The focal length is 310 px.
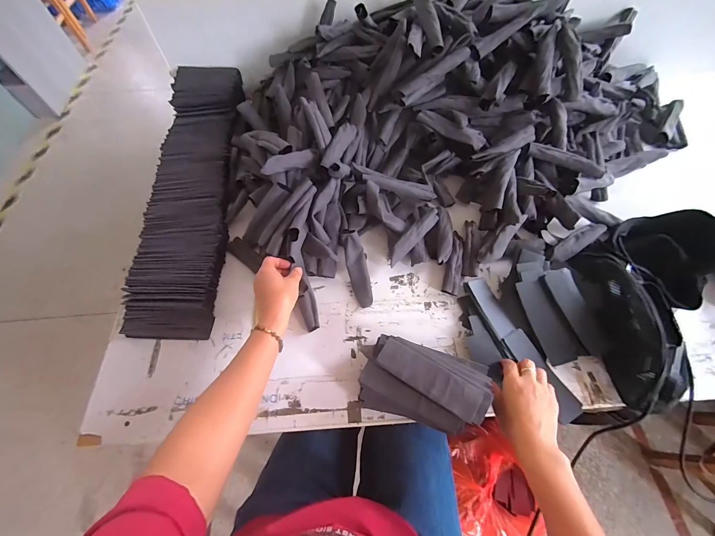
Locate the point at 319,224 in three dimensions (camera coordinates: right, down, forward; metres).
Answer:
(-0.073, -0.084, 0.591)

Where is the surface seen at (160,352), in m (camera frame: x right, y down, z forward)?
(-0.351, 0.151, 0.547)

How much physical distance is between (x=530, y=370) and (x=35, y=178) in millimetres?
2732

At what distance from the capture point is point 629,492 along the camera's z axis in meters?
1.06

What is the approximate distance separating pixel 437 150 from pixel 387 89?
17.4 cm

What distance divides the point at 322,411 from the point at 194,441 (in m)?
0.20

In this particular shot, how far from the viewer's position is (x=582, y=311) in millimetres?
537

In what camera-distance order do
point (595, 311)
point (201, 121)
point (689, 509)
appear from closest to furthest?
1. point (595, 311)
2. point (201, 121)
3. point (689, 509)

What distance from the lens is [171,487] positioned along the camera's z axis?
0.29 m

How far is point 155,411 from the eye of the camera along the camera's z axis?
49.9 cm

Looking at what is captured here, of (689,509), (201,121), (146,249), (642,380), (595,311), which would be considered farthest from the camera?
(689,509)

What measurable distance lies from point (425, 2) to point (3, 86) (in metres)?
2.57

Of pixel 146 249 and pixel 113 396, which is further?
pixel 146 249

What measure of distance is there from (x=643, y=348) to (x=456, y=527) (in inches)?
15.71

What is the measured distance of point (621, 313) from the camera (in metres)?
0.50

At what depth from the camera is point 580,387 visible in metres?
0.51

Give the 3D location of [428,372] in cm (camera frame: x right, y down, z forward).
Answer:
(10.0, 14.8, 43.4)

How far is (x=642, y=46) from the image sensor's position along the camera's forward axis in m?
0.87

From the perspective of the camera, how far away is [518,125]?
68.3cm

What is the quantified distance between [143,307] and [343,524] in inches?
18.74

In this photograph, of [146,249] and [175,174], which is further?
[175,174]

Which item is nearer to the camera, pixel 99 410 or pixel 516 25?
pixel 99 410

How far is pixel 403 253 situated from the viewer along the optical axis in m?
0.60
